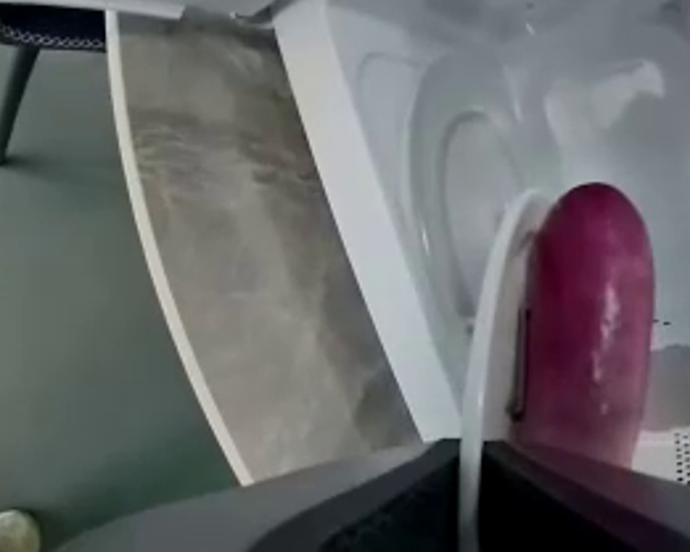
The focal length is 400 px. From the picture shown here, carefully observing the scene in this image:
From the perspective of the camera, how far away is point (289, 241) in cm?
18.9

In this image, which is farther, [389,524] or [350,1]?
[350,1]

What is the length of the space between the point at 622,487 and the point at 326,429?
135 millimetres

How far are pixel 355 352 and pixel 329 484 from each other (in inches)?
4.79

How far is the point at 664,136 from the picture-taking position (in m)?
0.275

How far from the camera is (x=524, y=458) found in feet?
0.285

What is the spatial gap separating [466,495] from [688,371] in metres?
0.254

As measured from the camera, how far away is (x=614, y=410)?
4.01 inches

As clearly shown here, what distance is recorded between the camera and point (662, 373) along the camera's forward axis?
235mm

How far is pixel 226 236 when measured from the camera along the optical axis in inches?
6.39

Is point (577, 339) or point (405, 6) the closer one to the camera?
point (577, 339)

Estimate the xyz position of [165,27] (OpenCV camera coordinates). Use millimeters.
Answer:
(-76, -94, 145)

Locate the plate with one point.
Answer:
(493, 331)

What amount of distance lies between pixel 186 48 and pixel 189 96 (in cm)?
2.0

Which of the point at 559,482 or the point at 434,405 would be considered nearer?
the point at 559,482

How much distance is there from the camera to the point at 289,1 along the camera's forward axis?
159mm

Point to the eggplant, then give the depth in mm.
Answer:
[588,320], 105 mm

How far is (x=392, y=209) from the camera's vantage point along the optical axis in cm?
16.2

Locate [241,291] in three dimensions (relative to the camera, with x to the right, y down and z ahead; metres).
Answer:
(-0.040, 0.006, 0.163)
